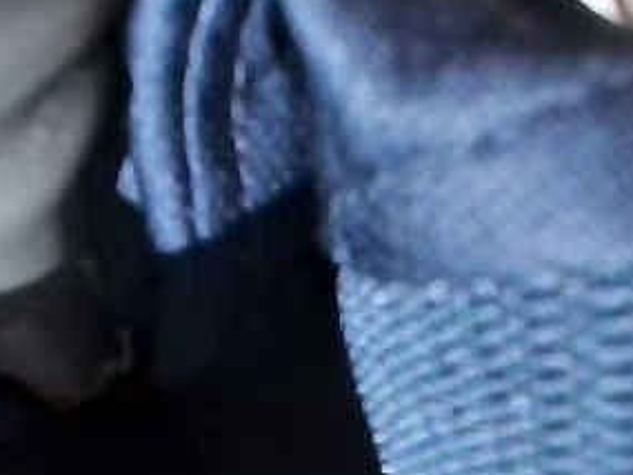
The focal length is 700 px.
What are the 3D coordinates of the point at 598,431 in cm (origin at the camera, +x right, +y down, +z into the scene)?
(2.0, 1.4, 5.3)

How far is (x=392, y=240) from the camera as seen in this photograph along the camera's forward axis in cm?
5.8

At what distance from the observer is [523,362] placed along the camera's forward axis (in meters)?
0.055

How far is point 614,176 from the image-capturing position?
5.4 cm

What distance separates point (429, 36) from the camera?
0.058m

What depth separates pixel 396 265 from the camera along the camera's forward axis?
5.9 centimetres

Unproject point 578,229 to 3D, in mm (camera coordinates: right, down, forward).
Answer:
(18, 0, 53)

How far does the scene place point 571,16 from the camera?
6.2 centimetres

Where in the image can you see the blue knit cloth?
[580,385]

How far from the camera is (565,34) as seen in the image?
5.8 centimetres

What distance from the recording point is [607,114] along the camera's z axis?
0.182 feet
